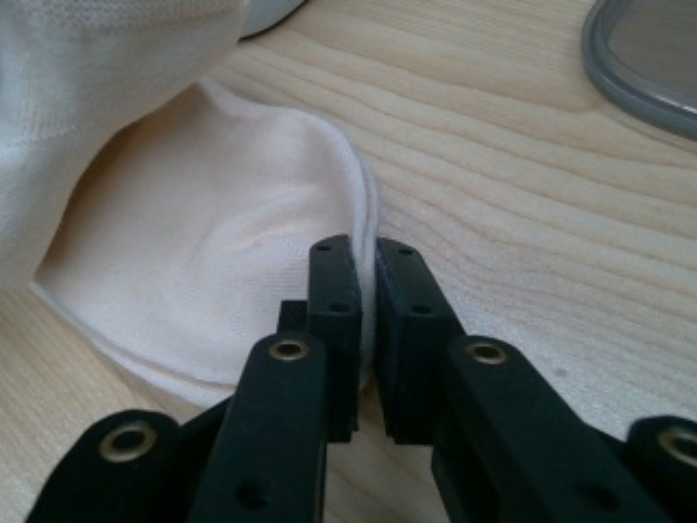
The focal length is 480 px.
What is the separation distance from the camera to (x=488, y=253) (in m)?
0.120

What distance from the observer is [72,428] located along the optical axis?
0.106 metres

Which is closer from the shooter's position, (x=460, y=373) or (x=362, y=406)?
(x=460, y=373)

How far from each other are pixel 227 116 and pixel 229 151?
0.014 metres

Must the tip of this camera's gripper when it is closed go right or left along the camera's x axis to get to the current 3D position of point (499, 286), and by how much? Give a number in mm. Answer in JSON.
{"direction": "right", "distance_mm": 34}

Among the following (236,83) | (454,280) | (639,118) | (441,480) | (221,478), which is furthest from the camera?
(236,83)

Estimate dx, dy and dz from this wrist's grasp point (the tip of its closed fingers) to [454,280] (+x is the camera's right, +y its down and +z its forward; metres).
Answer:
(0.023, -0.002, 0.004)

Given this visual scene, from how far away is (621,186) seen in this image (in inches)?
5.01

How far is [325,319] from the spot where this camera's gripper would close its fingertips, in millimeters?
41

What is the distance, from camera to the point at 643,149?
0.436 ft

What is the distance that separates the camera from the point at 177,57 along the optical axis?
9.4cm

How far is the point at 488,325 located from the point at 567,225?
0.116ft

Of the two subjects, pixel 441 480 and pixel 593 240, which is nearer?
pixel 441 480

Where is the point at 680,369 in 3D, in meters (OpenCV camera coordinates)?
(0.069, 0.022, 0.102)

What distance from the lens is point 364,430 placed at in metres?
0.094

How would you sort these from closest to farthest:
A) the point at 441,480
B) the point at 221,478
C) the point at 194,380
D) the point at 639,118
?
the point at 221,478 → the point at 441,480 → the point at 194,380 → the point at 639,118

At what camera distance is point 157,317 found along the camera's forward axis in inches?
4.00

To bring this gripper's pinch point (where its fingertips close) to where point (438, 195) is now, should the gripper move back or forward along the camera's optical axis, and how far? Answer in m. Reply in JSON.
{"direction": "forward", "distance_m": 0.018}

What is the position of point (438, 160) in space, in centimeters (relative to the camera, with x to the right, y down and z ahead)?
(2.6, -2.9, 13.7)

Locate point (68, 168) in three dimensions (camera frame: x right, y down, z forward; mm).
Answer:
(-52, -17, 85)

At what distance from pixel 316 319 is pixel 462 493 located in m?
0.031

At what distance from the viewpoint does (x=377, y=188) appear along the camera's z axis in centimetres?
12.8

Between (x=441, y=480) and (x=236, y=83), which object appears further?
(x=236, y=83)

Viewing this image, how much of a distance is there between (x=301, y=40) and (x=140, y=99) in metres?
0.104

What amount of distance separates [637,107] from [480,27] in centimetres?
6.0

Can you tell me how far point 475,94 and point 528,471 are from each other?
12.6cm

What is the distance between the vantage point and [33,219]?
3.41 inches
